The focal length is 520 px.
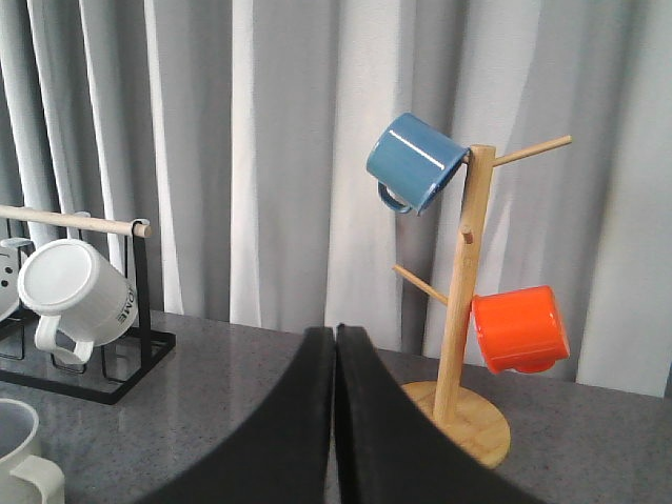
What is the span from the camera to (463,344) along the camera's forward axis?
0.511m

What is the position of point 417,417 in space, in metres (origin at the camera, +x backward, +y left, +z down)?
(-0.075, -0.012, 0.024)

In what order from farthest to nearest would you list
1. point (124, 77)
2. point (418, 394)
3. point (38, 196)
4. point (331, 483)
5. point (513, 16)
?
point (38, 196) > point (124, 77) > point (418, 394) > point (513, 16) > point (331, 483)

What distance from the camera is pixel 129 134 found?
70.3 cm

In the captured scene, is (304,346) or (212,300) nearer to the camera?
(304,346)

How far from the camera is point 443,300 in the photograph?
49.8 centimetres

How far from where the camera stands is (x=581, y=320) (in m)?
0.623

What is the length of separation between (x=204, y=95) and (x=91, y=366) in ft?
1.177

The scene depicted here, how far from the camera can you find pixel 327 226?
26.44 inches

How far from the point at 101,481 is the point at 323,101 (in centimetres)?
45.4

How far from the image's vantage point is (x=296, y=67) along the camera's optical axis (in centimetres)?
60.8

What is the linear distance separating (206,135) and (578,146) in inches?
17.84

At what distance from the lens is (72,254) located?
503mm

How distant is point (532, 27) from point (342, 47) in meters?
0.200

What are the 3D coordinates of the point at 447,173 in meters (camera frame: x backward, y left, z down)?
(-0.431, -0.092, -0.066)

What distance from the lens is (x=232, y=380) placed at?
600 mm

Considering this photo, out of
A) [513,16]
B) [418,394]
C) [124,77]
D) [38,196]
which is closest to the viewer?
[513,16]

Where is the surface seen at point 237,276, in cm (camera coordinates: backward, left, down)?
(-70.5, 13.4, 3.3)

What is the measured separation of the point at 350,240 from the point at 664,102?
14.23 inches

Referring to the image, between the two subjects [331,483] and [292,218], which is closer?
[331,483]

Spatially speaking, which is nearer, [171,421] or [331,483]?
[331,483]

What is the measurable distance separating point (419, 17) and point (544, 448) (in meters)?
0.462

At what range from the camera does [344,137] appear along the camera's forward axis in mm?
617
